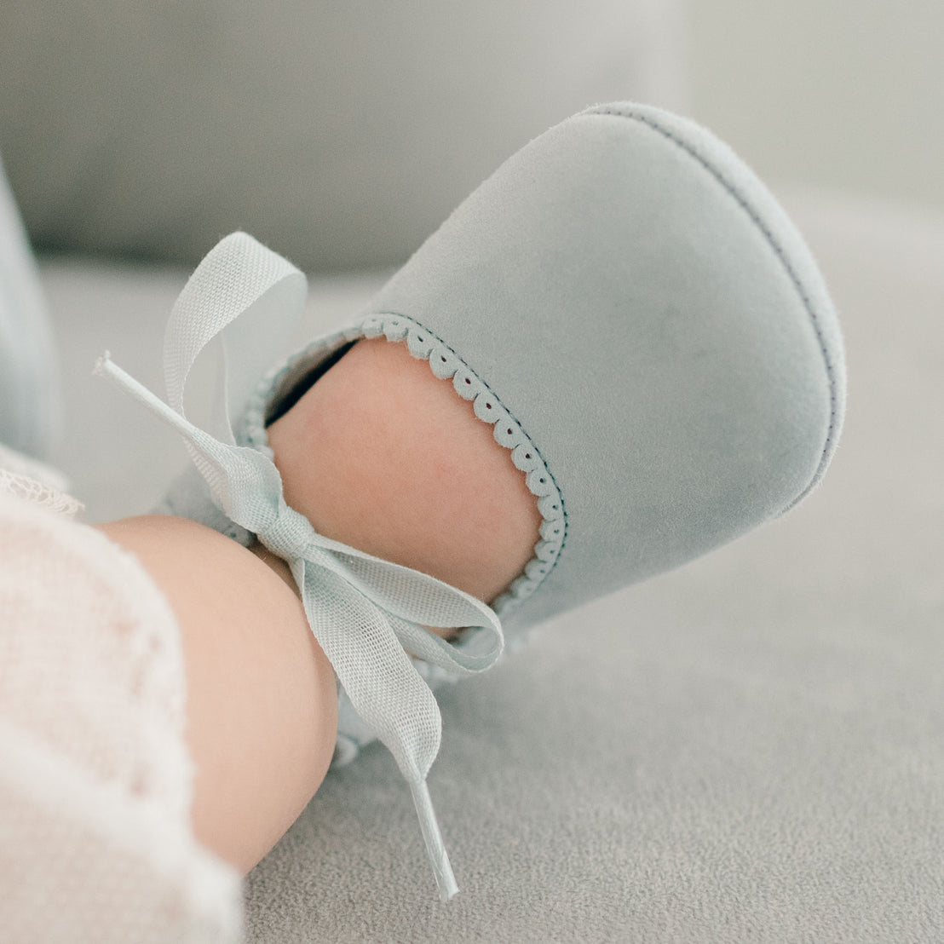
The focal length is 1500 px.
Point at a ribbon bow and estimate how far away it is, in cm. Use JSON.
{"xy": [317, 564], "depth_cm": 20.3}
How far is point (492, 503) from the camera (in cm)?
20.0
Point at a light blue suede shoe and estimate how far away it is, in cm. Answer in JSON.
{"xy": [566, 376], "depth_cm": 19.5}
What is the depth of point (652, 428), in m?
0.193
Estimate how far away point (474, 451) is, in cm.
19.7
